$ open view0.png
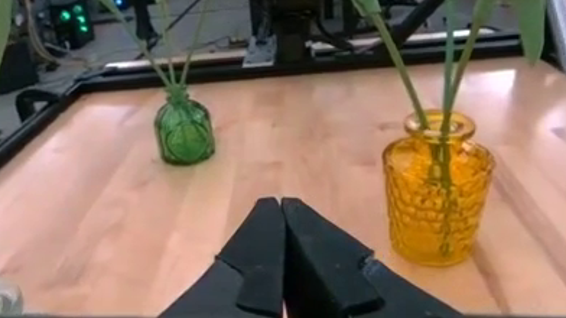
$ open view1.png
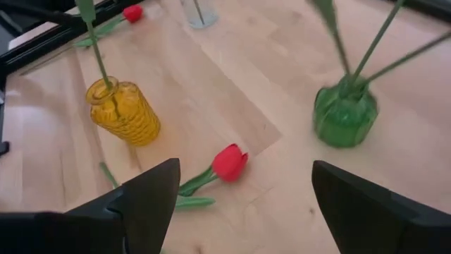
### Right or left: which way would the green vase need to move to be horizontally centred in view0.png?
right

